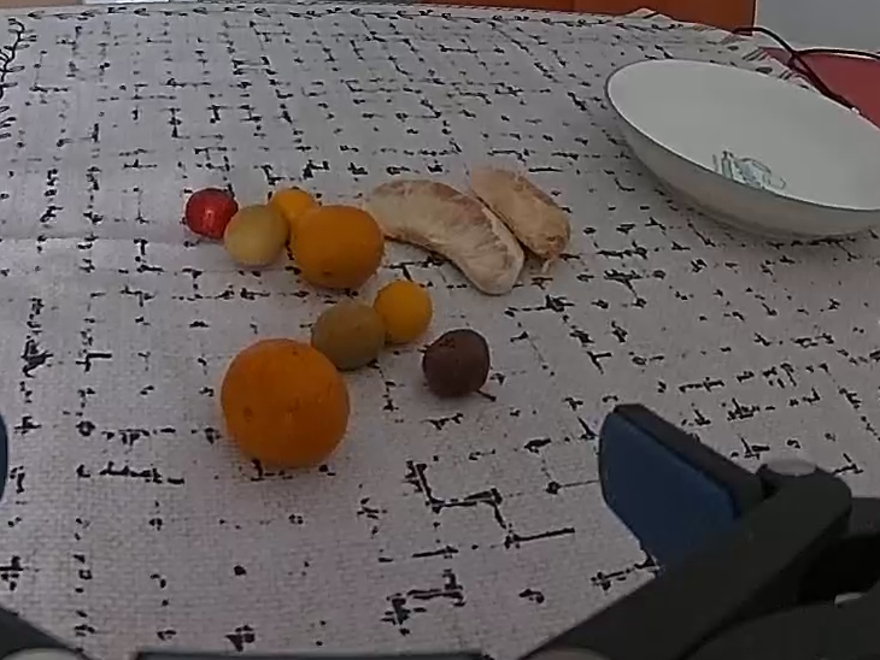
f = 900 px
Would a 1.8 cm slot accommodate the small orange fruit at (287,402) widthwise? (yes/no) no
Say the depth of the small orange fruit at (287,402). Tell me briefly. Roughly 27.6 cm from the viewpoint.
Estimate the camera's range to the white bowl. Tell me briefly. Maybe 53.2 cm.
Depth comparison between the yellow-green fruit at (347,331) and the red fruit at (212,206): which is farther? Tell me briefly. The more distant is the red fruit.
